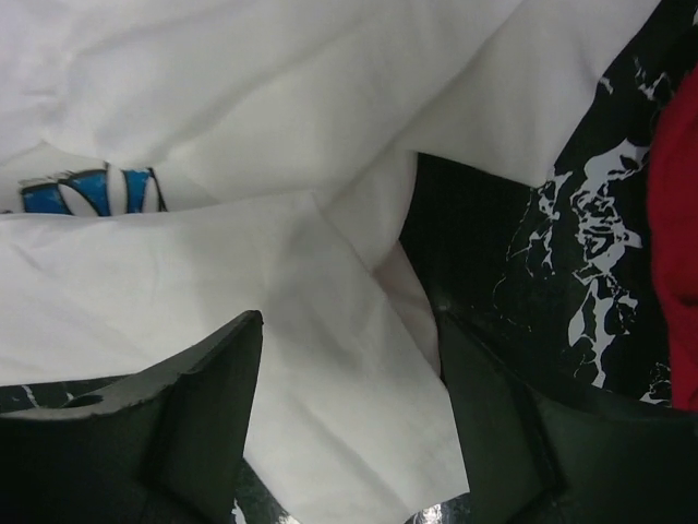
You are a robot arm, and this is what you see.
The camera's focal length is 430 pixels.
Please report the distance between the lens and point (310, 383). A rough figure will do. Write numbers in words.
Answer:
Nineteen centimetres
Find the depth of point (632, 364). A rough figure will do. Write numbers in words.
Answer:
Eighteen centimetres
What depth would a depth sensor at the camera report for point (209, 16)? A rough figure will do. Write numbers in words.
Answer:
Sixteen centimetres
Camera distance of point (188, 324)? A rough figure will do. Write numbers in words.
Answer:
Eighteen centimetres
